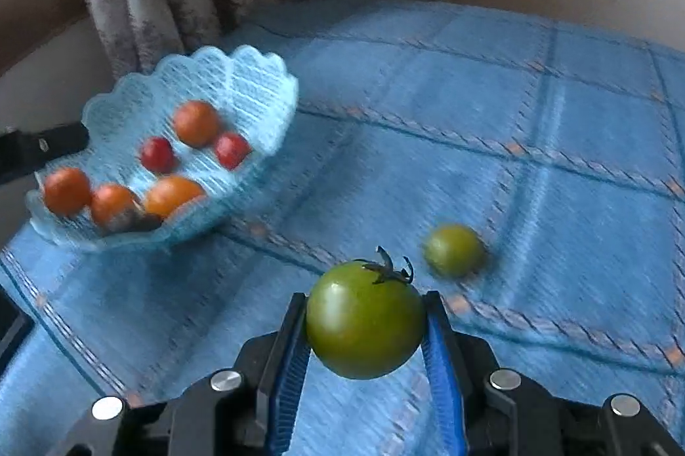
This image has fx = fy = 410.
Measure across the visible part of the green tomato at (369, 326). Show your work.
Actual size ~ 3.4 cm
Edge pixels: (342, 262), (389, 373)
Size in pixels = sqrt((389 - 342)**2 + (373 - 262)**2) = 121 px
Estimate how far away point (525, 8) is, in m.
0.979
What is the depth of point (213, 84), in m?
0.328
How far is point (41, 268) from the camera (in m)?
0.241
